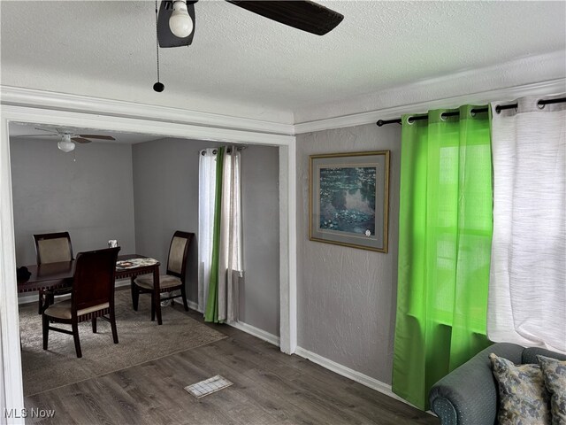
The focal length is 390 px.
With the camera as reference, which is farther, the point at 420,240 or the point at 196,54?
the point at 420,240

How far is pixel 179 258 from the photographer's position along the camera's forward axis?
5070 millimetres

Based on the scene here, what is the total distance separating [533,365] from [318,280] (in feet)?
5.93

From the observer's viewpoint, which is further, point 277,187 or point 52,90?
point 277,187

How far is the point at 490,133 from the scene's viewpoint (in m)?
2.28

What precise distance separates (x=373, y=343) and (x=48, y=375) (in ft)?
9.17

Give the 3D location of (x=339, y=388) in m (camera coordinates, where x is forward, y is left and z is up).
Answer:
(3.17, -0.45, -1.41)

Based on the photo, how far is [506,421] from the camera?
6.11ft

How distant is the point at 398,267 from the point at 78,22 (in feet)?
7.78

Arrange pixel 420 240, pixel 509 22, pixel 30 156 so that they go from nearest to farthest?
1. pixel 509 22
2. pixel 420 240
3. pixel 30 156

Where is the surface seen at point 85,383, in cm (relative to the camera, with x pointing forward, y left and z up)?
(329, 165, -143)

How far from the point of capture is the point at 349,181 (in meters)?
3.17

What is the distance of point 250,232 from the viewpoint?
14.2 feet

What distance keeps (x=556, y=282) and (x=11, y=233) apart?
296 cm

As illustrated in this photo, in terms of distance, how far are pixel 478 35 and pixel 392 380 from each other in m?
2.35

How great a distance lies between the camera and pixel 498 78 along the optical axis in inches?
90.7

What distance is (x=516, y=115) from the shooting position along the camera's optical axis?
217 centimetres

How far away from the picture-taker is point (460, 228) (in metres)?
2.45

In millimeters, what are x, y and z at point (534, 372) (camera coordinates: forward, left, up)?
(1939, -1239, -786)

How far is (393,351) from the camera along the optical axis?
2982mm

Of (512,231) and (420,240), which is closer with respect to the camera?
(512,231)

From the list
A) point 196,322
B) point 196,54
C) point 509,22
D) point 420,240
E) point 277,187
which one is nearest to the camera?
point 509,22

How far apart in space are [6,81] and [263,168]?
2.35m
